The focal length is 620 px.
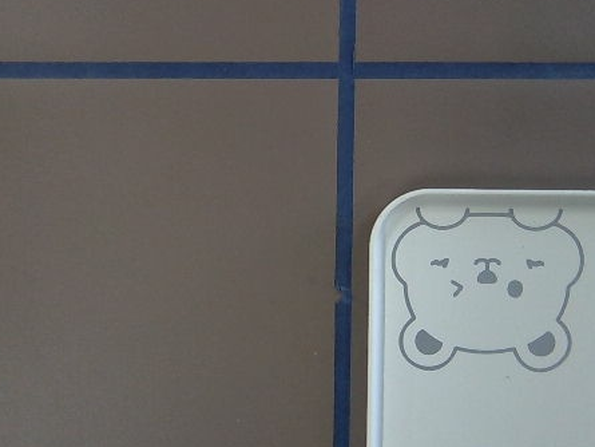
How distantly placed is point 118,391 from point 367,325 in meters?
0.160

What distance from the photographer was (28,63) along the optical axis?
370mm

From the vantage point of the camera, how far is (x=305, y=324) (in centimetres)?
38.5

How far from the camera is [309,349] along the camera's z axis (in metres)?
0.386

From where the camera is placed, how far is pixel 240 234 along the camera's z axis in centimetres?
38.0

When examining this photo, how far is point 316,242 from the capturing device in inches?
15.02

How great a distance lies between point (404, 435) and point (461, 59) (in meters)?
0.230

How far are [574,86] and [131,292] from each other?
294 mm

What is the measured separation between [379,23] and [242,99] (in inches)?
3.67

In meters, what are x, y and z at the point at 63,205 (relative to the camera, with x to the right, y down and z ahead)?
(-0.145, -0.011, 0.376)

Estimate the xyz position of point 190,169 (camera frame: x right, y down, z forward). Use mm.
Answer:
(-65, -33, 377)

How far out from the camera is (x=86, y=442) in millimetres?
387

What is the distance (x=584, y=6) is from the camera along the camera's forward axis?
1.231 feet

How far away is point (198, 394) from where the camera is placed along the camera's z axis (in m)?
0.387

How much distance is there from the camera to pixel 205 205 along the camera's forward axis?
37.9 cm

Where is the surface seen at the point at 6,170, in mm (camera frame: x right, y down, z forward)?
(-180, -33, 374)

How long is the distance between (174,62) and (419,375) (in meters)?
0.242

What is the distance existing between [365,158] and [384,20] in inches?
3.26
